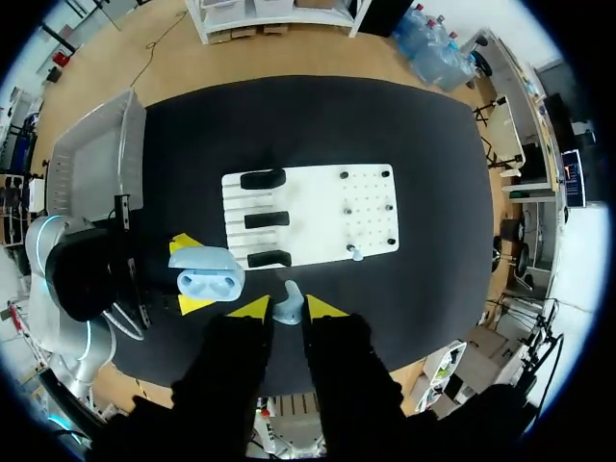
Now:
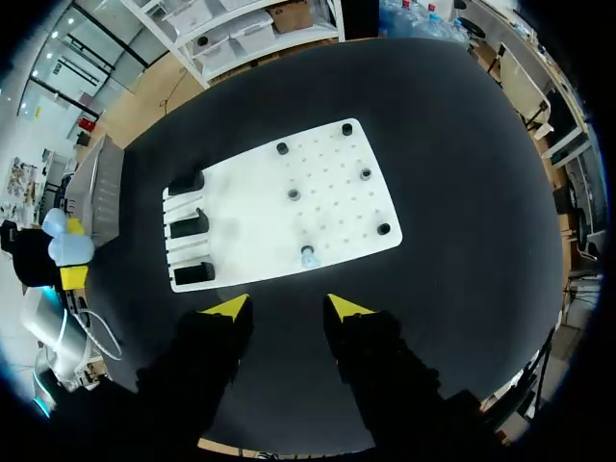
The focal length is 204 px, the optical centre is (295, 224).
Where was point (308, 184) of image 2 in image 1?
[355, 205]
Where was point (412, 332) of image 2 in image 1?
[392, 300]
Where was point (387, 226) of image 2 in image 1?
[393, 240]
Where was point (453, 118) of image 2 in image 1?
[444, 176]
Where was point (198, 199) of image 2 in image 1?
[266, 195]
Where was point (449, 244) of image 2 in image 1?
[419, 254]
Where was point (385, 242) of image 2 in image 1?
[389, 248]
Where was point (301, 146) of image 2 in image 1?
[355, 176]
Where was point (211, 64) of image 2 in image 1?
[217, 18]
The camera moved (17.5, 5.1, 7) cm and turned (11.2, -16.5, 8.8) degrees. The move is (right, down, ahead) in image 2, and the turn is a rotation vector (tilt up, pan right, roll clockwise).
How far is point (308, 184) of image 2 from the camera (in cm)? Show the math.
Match in image 1: (355, 205)
Lens distortion: small
Without the rotation = (355, 205) rotated by (-11.2, 16.5, -8.8) degrees = (425, 230)
Parallax in x = 425 - 308 = 117 px
Pixels from centre = 425 - 295 = 130 px
Depth = (focal length * move right - pixels from centre * move ahead) / parallax = (204 * 17.5 - 130 * 7) / 117 = (3570 - 910) / 117 = 2660 / 117 = 22.7 cm
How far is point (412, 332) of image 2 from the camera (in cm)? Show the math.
Match in image 1: (392, 300)
Lens distortion: too large to triangulate
Estimated depth ≈ 17.6 cm
